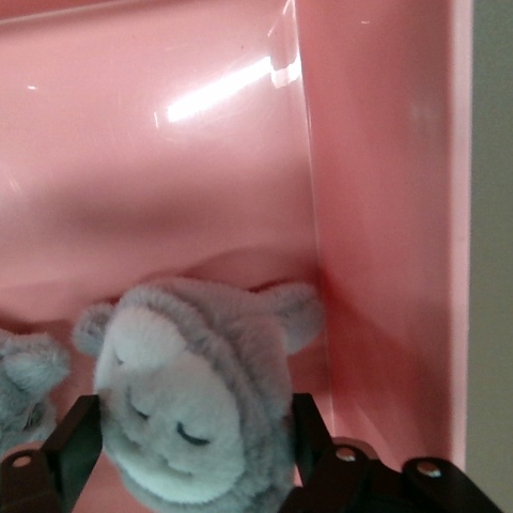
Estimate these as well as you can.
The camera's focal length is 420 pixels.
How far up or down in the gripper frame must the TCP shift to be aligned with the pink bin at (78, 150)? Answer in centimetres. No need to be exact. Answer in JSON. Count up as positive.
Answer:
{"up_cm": 10}
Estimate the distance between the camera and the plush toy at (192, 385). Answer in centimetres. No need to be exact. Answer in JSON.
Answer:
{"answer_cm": 13}
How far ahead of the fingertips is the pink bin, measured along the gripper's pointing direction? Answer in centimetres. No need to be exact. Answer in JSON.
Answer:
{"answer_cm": 2}
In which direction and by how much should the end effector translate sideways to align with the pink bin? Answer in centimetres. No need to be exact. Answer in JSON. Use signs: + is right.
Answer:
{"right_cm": -5}
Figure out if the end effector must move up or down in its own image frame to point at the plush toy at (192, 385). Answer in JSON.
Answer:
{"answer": "up"}
